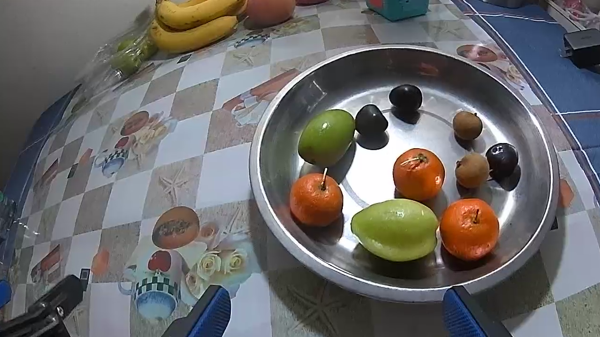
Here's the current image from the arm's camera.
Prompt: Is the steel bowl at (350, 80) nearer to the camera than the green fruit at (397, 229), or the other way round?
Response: the green fruit

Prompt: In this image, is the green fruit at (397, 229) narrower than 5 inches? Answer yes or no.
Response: yes

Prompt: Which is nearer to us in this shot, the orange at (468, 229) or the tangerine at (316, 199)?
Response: the orange

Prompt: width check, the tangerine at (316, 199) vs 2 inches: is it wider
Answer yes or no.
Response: no

